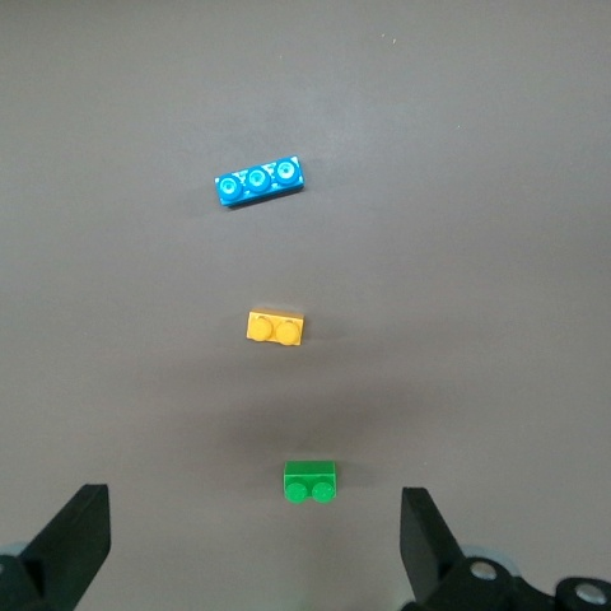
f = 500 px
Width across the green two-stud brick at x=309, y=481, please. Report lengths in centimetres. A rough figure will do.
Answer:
About 4 centimetres.
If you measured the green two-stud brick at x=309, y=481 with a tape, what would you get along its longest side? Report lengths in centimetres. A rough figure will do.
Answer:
6 centimetres, roughly.
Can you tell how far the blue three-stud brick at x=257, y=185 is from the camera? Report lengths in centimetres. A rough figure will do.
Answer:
53 centimetres.
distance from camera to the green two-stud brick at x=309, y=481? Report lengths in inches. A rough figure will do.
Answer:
Roughly 23 inches from the viewpoint.
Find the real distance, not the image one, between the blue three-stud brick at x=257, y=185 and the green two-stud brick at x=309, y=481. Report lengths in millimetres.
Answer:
Roughly 353 millimetres in a straight line.
